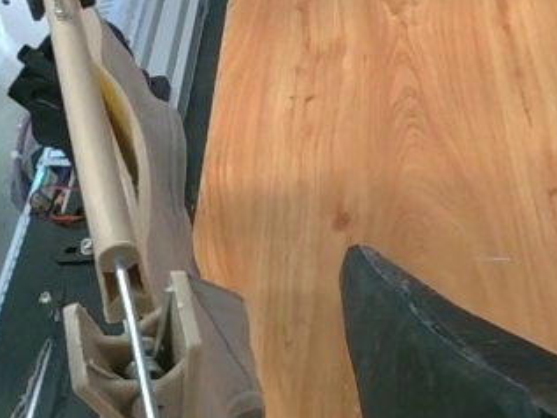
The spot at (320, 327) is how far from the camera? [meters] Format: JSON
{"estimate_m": 0.505}

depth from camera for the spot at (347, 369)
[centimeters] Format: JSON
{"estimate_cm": 48.3}

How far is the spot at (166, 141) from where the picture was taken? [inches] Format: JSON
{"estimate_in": 9.9}

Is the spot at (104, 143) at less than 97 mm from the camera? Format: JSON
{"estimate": false}

